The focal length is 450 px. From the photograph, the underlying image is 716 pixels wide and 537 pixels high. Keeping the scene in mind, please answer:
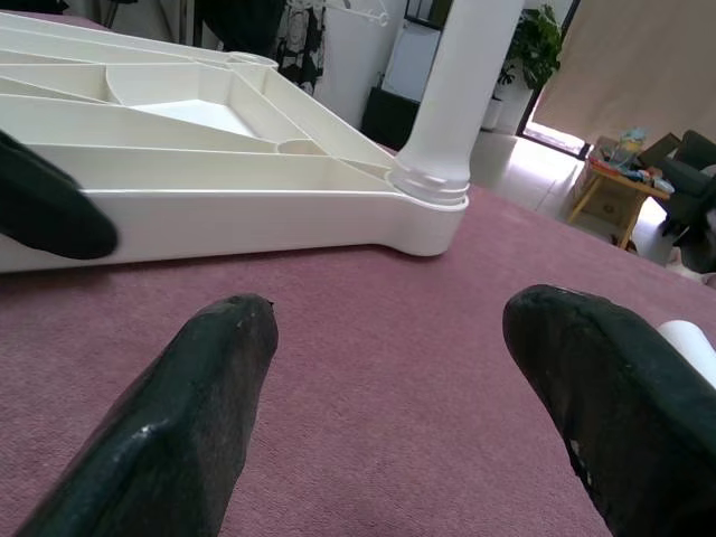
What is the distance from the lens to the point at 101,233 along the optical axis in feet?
0.602

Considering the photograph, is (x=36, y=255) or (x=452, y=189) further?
(x=452, y=189)

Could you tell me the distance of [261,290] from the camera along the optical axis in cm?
22.9

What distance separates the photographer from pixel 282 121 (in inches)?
14.64

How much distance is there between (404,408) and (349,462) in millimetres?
39

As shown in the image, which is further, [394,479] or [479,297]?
[479,297]

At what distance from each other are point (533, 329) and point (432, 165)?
192 mm

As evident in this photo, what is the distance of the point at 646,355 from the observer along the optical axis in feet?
0.214

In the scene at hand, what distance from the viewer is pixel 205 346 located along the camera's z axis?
0.230 ft

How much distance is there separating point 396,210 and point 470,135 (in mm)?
62

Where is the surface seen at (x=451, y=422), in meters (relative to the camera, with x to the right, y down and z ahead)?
(0.039, 0.070, 0.192)

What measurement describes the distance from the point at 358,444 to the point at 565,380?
4.24 inches

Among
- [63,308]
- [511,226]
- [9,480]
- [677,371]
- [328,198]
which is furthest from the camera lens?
[511,226]

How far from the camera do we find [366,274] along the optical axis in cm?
27.1

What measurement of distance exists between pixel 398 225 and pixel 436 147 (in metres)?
0.054

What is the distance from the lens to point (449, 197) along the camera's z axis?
0.280m

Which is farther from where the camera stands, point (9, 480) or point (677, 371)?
point (9, 480)

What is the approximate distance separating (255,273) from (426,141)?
12.6 centimetres

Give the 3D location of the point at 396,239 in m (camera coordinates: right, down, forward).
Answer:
(0.024, -0.013, 0.295)

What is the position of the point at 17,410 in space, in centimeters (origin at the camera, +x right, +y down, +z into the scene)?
(-10.6, 4.7, 13.8)

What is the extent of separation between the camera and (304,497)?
144mm

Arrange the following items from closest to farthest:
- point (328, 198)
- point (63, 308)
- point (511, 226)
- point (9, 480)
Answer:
point (9, 480) → point (63, 308) → point (328, 198) → point (511, 226)

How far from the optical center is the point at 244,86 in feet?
1.410
